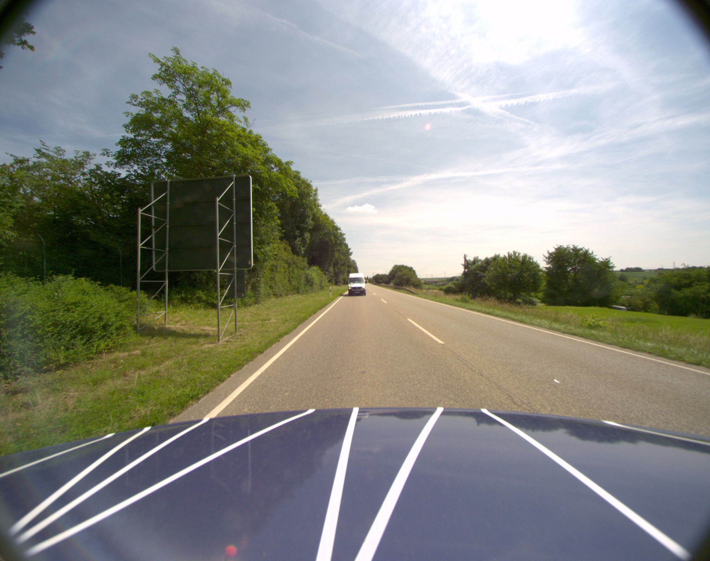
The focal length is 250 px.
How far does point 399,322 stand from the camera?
10.1m

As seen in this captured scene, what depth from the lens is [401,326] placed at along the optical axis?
919 centimetres

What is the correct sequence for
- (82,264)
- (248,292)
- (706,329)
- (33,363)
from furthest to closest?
(706,329) > (248,292) > (82,264) > (33,363)

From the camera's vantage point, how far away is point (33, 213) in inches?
402

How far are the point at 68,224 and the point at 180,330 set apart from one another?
6.98 metres

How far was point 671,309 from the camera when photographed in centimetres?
5325

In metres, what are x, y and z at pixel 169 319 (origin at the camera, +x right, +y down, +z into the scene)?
(-6.99, 1.36, 9.35)

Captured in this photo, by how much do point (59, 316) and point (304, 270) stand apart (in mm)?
27046

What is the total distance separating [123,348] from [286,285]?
17.7 metres

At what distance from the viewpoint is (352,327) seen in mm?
9357

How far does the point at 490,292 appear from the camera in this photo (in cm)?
4765

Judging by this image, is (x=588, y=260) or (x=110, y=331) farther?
(x=588, y=260)

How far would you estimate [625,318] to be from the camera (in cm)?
2582

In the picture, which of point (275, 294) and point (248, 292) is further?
point (275, 294)

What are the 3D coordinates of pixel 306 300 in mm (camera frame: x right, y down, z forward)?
(-4349, 1510, 21795)

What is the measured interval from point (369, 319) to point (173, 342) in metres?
7.05

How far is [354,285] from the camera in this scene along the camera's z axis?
27.5m

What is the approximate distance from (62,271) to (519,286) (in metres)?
44.2

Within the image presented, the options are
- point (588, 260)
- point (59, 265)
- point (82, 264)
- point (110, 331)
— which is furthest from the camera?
point (588, 260)

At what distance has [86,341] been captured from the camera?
504 centimetres

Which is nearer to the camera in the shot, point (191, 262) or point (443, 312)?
point (191, 262)

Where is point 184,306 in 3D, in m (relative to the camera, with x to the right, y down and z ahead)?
(-7.47, 1.02, 10.81)

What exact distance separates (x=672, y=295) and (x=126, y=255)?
288 feet
